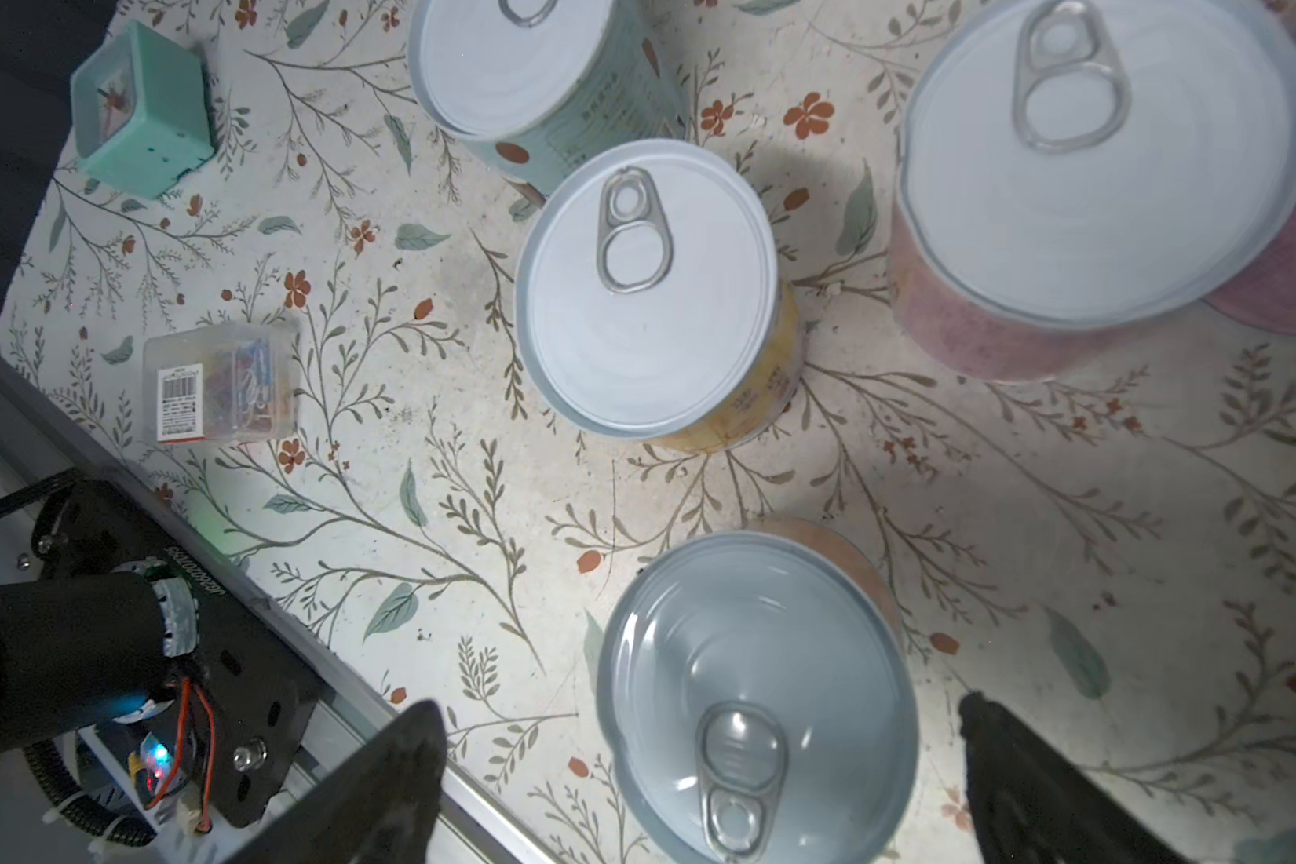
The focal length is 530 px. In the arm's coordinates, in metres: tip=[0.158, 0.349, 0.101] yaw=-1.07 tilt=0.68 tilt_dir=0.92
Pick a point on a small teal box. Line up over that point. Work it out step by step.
Small teal box: pixel (136, 87)
Where the gripper would land: (741, 682)
Error right in the image ≈ -0.317 m
Error up in the image ≈ 0.239 m
Image right, in the arm's axes = (cos(yaw), sin(yaw)) = (cos(-1.07), sin(-1.07)) = (0.480, -0.877)
Image up, in the arm's axes = (-sin(yaw), cos(yaw)) = (0.877, 0.480)
Move = error right × image right + error up × image up = -0.317 × (0.480, -0.877) + 0.239 × (0.877, 0.480) = (0.057, 0.393) m
New position = tip + move = (0.158, 0.349) + (0.057, 0.393) = (0.215, 0.742) m
Distance to move = √(0.057² + 0.393²) = 0.397 m
Lined up before moving (within 0.02 m)? 0.397 ≥ 0.02, so no
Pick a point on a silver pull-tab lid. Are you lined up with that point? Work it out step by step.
Silver pull-tab lid: pixel (1062, 38)
Where the gripper would land: (741, 682)
Error right in the image ≈ 0.074 m
Error up in the image ≈ 0.131 m
Image right, in the arm's axes = (cos(yaw), sin(yaw)) = (cos(-1.07), sin(-1.07)) = (0.480, -0.877)
Image up, in the arm's axes = (-sin(yaw), cos(yaw)) = (0.877, 0.480)
Move = error right × image right + error up × image up = 0.074 × (0.480, -0.877) + 0.131 × (0.877, 0.480) = (0.150, -0.002) m
New position = tip + move = (0.158, 0.349) + (0.150, -0.002) = (0.308, 0.347) m
Distance to move = √(0.150² + (-0.002)²) = 0.150 m
Lined up (within 0.02 m)? 0.150 ≥ 0.02, so no
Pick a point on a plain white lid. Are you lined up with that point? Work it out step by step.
Plain white lid: pixel (492, 71)
Where the gripper would land: (741, 682)
Error right in the image ≈ -0.074 m
Error up in the image ≈ 0.161 m
Image right, in the arm's axes = (cos(yaw), sin(yaw)) = (cos(-1.07), sin(-1.07)) = (0.480, -0.877)
Image up, in the arm's axes = (-sin(yaw), cos(yaw)) = (0.877, 0.480)
Move = error right × image right + error up × image up = -0.074 × (0.480, -0.877) + 0.161 × (0.877, 0.480) = (0.106, 0.142) m
New position = tip + move = (0.158, 0.349) + (0.106, 0.142) = (0.264, 0.491) m
Distance to move = √(0.106² + 0.142²) = 0.177 m
Lined up (within 0.02 m)? 0.177 ≥ 0.02, so no
